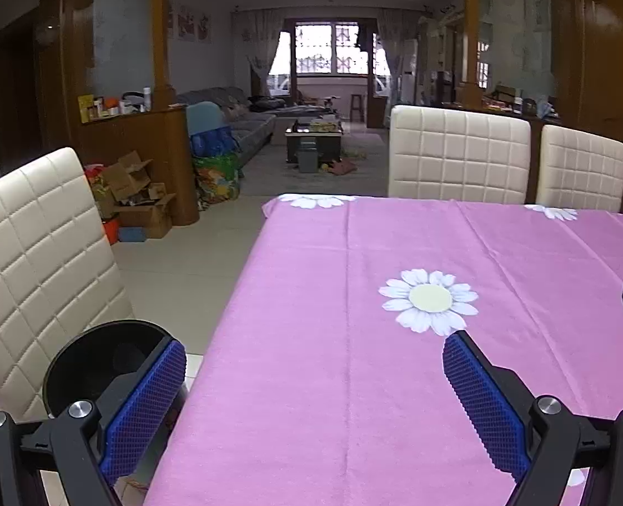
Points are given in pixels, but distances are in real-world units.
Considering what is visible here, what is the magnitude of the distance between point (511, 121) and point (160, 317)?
1.63 metres

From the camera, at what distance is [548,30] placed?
5.373 feet

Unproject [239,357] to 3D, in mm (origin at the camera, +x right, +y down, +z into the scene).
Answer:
(-78, 113, 350)

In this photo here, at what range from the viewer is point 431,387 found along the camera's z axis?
1.007ft

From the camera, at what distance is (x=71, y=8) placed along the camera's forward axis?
5.068 ft

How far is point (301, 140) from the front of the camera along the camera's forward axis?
329.7 cm

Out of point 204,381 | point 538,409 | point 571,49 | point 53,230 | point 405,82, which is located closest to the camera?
point 538,409

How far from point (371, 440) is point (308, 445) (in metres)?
0.05

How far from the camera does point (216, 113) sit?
2.63m

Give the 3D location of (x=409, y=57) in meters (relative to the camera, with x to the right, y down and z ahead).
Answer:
(1.638, -3.256, 4.874)

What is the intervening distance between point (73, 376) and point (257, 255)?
0.36 metres

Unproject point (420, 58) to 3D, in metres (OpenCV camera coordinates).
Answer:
(1.694, -3.005, 4.493)

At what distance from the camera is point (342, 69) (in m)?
5.23

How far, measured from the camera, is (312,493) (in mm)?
218

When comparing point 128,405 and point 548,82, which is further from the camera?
point 548,82

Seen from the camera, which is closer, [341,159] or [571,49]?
[571,49]

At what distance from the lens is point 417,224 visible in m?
0.62

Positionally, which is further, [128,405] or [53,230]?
[53,230]

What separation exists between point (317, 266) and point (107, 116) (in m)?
2.35

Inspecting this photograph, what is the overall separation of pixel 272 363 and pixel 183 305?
1.41 m

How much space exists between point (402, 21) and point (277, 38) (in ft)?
7.05

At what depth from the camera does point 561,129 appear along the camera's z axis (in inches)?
29.11

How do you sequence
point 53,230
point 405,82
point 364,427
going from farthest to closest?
point 405,82 > point 53,230 > point 364,427
